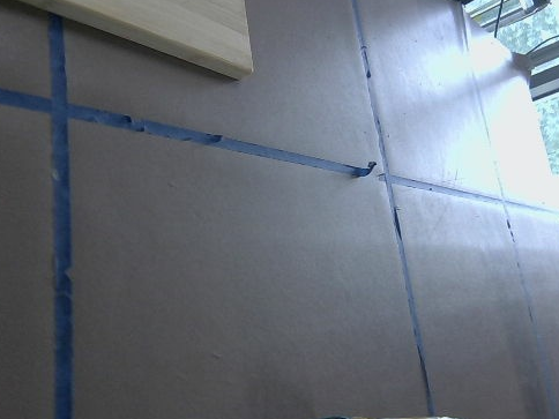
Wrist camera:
camera-nearest of the spot at pixel <342, 152> and the spot at pixel <233, 350>: The spot at pixel <233, 350>
the spot at pixel <318, 249> z distance from camera: 49.7 cm
lens-to-spot at pixel <244, 62> distance: 45.8 cm
farther from lens, the spot at pixel <159, 131> or the spot at pixel <431, 279>: The spot at pixel <431, 279>
the spot at pixel <431, 279> to the spot at pixel <351, 22> dist: 34.0 cm
